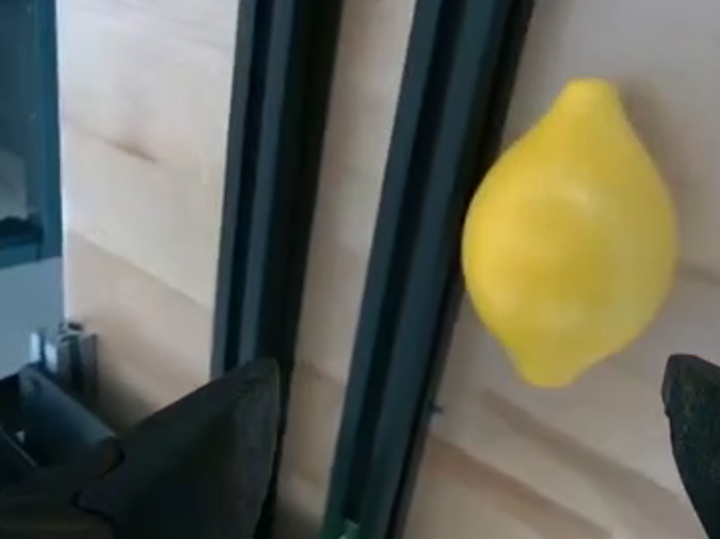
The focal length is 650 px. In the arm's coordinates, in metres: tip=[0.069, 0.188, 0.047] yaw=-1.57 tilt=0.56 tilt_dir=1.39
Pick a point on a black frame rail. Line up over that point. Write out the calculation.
Black frame rail: at (430, 207)
Going straight down, the gripper lands at: (527, 328)
Offset right in the image ~ -0.034 m
Offset up in the image ~ 0.020 m
Image right, in the arm's axes = (cos(yaw), sin(yaw)) = (cos(-1.57), sin(-1.57)) = (0.001, -1.000)
Image up, in the arm's axes = (-sin(yaw), cos(yaw)) = (1.000, 0.001)
Move = offset right * image right + offset up * image up = -0.034 * (0.001, -1.000) + 0.020 * (1.000, 0.001) = (0.020, 0.034) m
Target = tip + move = (0.069, 0.188) + (0.020, 0.034) = (0.089, 0.222) m
Distance to move = sqrt(0.020**2 + 0.034**2) = 0.039 m
Lined up before the move (within 0.02 m)? 0.039 >= 0.02, so no
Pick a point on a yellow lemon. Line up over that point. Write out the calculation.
Yellow lemon: at (570, 233)
Going straight down, the gripper lands at: (527, 328)
Offset right in the image ~ 0.007 m
Offset up in the image ~ 0.021 m
Image right, in the arm's axes = (cos(yaw), sin(yaw)) = (cos(-1.57), sin(-1.57)) = (0.001, -1.000)
Image up, in the arm's axes = (-sin(yaw), cos(yaw)) = (1.000, 0.001)
Move = offset right * image right + offset up * image up = 0.007 * (0.001, -1.000) + 0.021 * (1.000, 0.001) = (0.021, -0.007) m
Target = tip + move = (0.069, 0.188) + (0.021, -0.007) = (0.090, 0.181) m
Distance to move = sqrt(0.021**2 + (-0.007)**2) = 0.022 m
Lined up before the move (within 0.02 m)? 0.022 >= 0.02, so no
